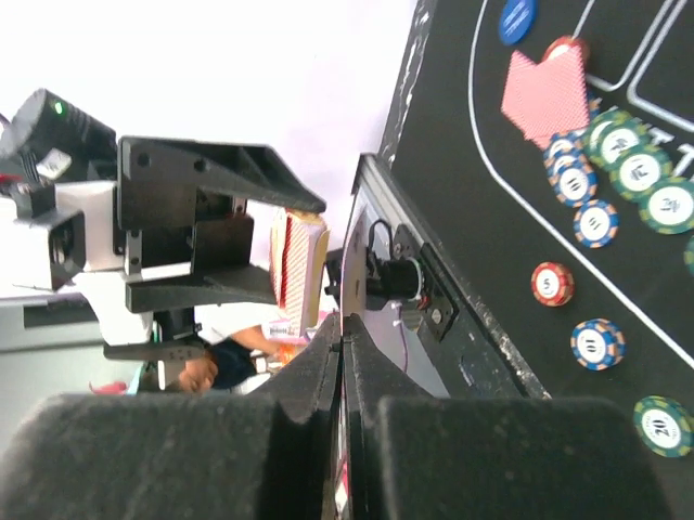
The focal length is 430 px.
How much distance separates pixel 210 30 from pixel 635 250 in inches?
24.27

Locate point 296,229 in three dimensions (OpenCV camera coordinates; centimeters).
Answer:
(-3.0, -2.1, 25.4)

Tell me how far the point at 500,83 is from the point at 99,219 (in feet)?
1.36

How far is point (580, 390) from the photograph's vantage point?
0.38m

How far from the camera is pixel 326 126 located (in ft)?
2.55

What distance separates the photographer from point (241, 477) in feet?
0.10

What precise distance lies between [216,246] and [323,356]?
241 mm

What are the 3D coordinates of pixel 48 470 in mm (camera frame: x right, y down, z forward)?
(-21, 15, 30)

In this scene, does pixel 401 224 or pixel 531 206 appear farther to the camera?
pixel 401 224

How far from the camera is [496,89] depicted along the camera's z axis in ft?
1.54

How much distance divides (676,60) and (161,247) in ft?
1.26

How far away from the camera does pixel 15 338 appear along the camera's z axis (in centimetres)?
289.4

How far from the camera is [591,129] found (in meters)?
0.35

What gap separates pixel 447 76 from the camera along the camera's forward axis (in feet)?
1.83

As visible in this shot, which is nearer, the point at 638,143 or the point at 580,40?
the point at 638,143

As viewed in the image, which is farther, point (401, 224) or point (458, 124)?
point (401, 224)

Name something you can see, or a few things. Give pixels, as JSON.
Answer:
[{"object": "card", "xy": [354, 260]}]

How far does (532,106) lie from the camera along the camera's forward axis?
410 millimetres
